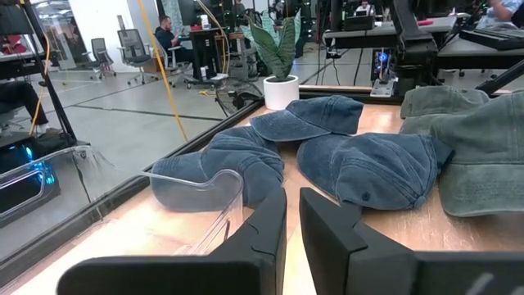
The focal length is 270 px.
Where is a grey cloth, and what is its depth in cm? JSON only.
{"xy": [373, 169], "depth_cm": 30.5}
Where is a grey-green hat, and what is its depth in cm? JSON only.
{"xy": [483, 132], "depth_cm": 32.6}
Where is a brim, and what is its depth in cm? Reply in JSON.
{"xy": [279, 126], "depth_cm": 46.4}
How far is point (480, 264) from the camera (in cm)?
3.4
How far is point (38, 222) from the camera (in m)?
0.32
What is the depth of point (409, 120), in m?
0.44
